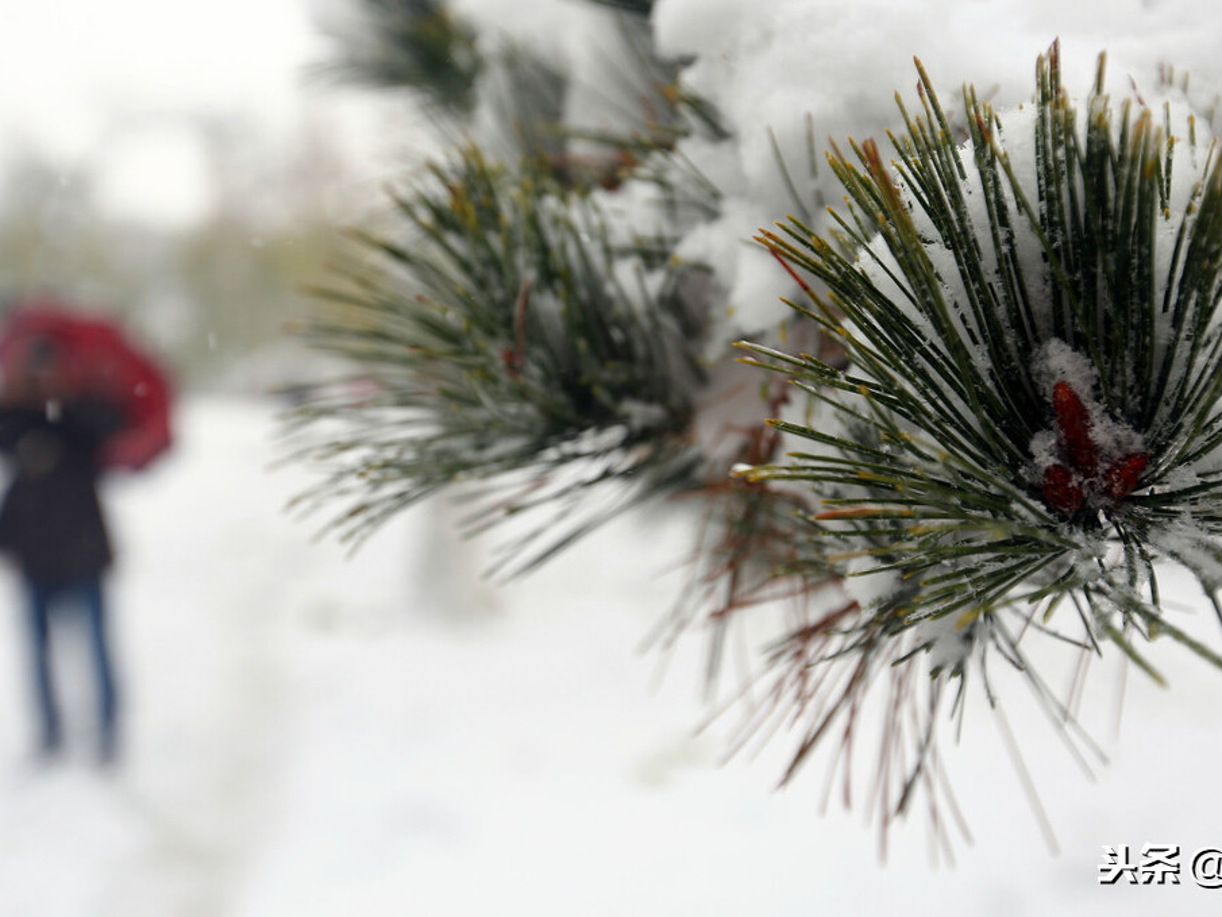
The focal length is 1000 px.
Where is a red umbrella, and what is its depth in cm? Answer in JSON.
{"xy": [92, 373], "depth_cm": 394.0}
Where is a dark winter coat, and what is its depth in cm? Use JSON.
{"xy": [50, 486], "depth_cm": 381.7}
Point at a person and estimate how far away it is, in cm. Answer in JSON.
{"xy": [54, 520], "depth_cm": 379.0}
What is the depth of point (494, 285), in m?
1.461
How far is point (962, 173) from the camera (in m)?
1.082
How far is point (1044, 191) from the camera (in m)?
1.070
